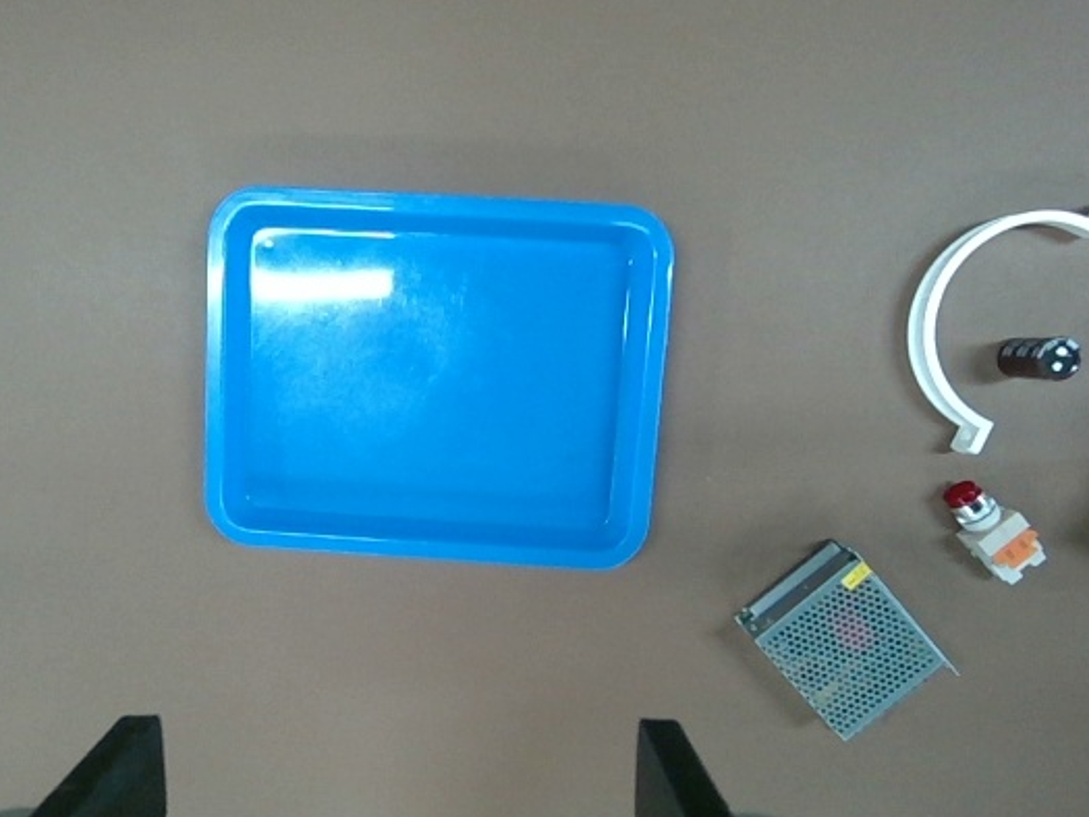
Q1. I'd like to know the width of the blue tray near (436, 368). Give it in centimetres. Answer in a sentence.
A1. The width across the blue tray near (436, 368) works out to 33.5 centimetres.

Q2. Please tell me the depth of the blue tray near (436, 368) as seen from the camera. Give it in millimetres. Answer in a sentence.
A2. The range from the camera to the blue tray near (436, 368) is 614 millimetres.

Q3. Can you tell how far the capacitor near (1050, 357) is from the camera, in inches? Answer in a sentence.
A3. The camera sees the capacitor near (1050, 357) at a depth of 21.6 inches.

